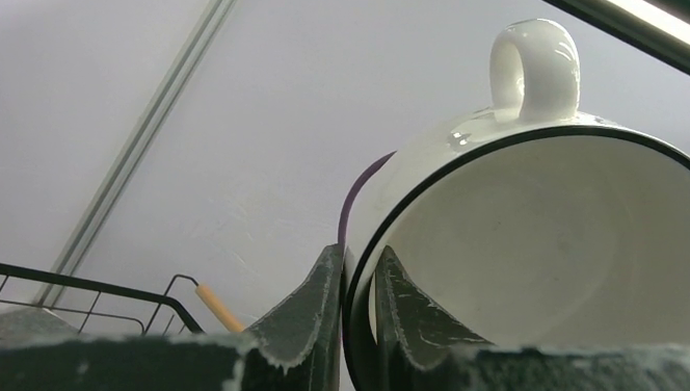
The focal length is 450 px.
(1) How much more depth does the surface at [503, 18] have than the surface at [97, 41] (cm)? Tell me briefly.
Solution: Around 10.9 centimetres, I think.
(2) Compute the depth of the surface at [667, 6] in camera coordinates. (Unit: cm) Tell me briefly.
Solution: About 205.5 centimetres from the camera.
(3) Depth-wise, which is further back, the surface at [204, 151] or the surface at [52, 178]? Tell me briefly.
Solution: the surface at [204, 151]
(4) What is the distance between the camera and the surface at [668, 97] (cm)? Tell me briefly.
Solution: About 76.7 centimetres.
